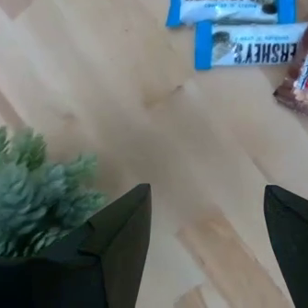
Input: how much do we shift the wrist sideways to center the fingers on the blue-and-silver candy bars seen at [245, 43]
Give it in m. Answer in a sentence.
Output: The horizontal offset in the image from the tool tip to the blue-and-silver candy bars seen at [245, 43] is 0.036 m to the right.
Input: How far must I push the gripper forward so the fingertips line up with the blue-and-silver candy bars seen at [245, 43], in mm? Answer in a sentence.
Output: The remaining forward travel before the fingers are even with the blue-and-silver candy bars seen at [245, 43] is 131 mm.
